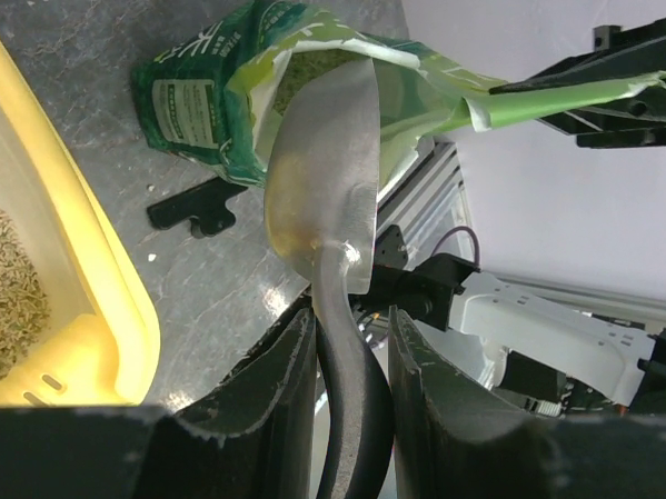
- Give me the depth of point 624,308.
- 756 millimeters
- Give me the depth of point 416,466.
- 79 millimeters
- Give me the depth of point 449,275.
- 551 millimeters
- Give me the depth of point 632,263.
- 733 millimeters
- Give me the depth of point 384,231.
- 666 millimeters
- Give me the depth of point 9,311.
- 334 millimeters
